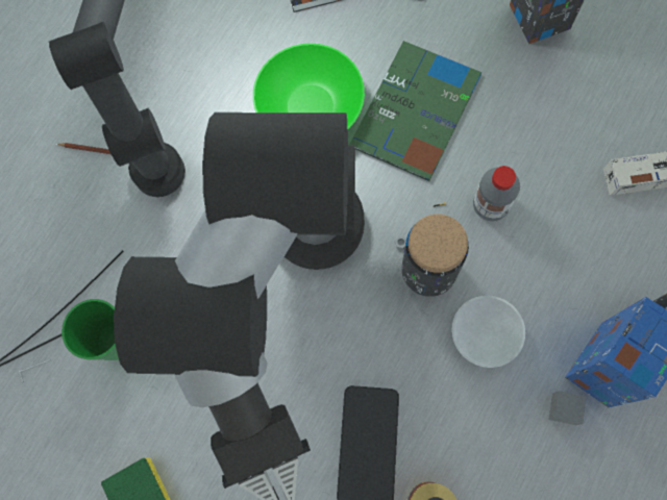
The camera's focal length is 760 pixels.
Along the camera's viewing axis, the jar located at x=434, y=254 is 94.0 cm out.
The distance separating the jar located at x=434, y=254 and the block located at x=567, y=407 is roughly 27.4 cm.
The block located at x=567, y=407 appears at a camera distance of 99.2 cm.
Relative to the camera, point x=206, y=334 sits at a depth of 62.4 cm.
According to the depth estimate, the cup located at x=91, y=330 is 105.1 cm from the camera.
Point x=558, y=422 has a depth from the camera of 102.2 cm.
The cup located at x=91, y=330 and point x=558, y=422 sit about 65.0 cm from each other.
